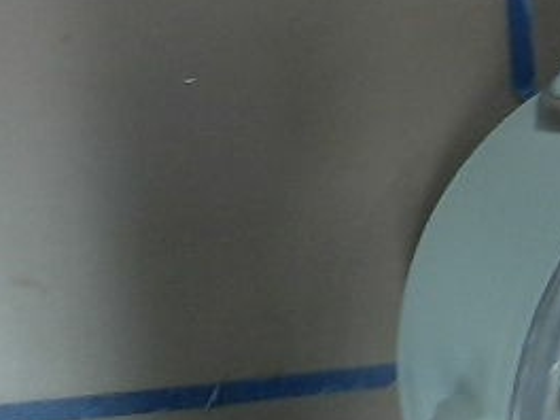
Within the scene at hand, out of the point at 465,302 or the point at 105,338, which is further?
the point at 105,338

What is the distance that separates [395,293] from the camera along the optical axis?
425 millimetres

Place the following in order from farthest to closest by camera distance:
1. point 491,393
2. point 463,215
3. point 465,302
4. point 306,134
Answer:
point 306,134, point 463,215, point 465,302, point 491,393

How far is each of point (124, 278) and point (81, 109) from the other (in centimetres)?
7.3

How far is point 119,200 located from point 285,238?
71 millimetres

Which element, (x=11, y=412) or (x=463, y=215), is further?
(x=11, y=412)

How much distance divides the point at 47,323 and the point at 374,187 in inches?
5.86

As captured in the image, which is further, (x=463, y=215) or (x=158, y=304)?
(x=158, y=304)

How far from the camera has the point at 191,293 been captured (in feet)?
1.362

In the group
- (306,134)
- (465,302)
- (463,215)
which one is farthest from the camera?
(306,134)

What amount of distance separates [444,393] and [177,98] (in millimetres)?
157

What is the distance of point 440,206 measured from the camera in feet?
1.344

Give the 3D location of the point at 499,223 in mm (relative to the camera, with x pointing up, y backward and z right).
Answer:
(-5, -357, 78)

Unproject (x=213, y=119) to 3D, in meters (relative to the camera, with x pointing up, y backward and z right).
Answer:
(0.037, -0.406, -0.028)

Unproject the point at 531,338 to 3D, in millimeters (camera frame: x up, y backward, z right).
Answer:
(-39, -310, 77)

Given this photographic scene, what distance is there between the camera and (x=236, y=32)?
0.402 metres

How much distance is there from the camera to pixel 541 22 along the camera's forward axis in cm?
41.6

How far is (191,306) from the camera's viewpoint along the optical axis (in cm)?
41.6

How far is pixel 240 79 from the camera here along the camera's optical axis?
405 mm

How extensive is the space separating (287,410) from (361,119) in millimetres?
128

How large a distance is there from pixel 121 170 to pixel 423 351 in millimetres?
140

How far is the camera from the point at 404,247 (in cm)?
42.3

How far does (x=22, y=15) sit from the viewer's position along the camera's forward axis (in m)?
0.391
